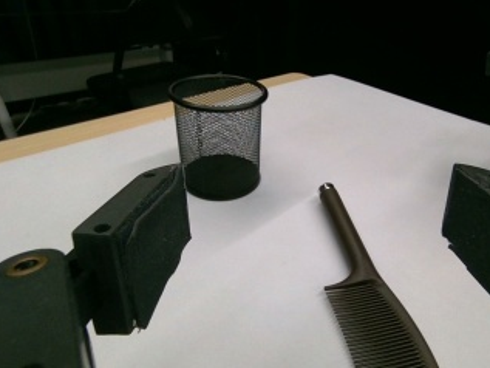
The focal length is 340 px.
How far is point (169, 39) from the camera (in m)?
1.121
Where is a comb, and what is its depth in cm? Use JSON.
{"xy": [365, 283], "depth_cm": 24.9}
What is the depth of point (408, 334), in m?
0.218
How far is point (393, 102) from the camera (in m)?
0.612
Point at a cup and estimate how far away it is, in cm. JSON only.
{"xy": [218, 136], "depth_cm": 29.3}
